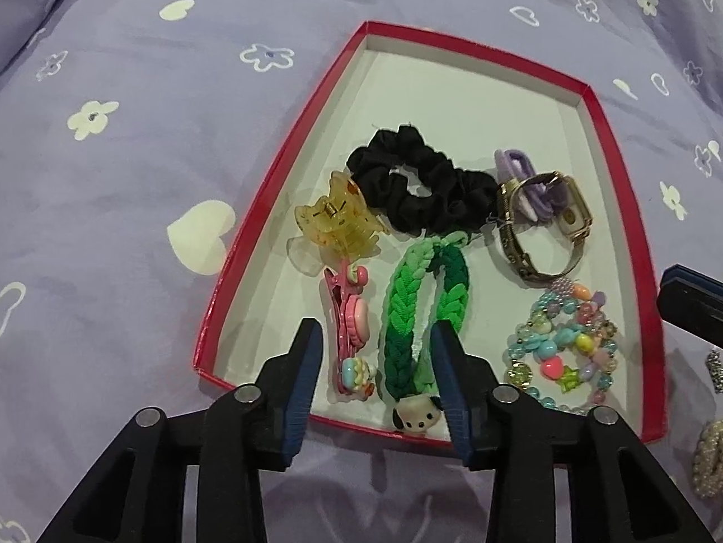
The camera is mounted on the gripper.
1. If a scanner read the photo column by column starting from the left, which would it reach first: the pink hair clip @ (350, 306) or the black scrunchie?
the pink hair clip
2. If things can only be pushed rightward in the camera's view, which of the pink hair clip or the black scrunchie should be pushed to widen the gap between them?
the black scrunchie
